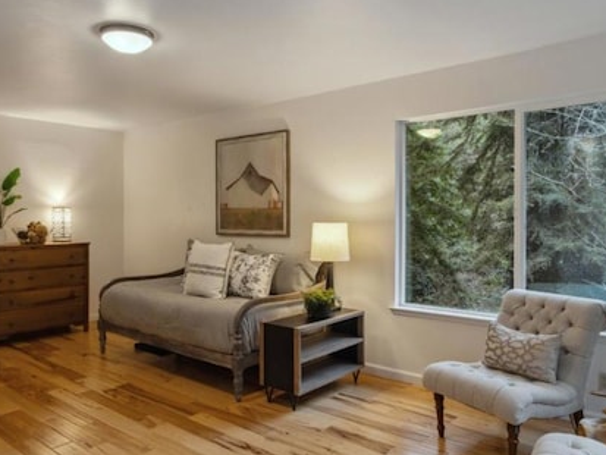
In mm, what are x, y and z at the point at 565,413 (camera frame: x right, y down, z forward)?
(1352, 962, 2675)

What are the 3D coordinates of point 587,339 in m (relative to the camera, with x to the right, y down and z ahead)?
(1.51, 0.60, 2.78)

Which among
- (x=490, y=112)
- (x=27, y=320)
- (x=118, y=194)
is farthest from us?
(x=118, y=194)

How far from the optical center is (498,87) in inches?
140

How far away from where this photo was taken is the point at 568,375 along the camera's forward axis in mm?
2789

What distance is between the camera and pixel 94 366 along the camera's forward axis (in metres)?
4.18

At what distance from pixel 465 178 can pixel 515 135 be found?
1.47 feet

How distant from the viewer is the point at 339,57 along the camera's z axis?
3.48m

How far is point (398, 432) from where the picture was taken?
9.77 feet

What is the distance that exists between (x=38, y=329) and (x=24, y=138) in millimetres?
2029

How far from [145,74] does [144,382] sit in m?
2.31

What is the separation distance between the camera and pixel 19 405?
3241 mm

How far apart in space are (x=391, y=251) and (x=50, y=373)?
288 cm

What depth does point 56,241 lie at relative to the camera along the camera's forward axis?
18.1ft

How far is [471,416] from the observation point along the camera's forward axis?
3264 mm

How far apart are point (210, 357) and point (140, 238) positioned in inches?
115

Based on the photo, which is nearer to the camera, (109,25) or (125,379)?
(109,25)

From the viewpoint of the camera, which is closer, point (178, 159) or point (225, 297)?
point (225, 297)

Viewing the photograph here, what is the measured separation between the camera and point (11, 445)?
2.66 meters

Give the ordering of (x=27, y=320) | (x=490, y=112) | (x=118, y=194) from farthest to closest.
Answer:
(x=118, y=194) → (x=27, y=320) → (x=490, y=112)

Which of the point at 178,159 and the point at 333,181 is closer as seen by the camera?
the point at 333,181

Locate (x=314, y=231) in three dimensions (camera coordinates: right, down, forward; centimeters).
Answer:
(8, 3, 397)

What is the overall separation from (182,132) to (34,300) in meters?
2.30
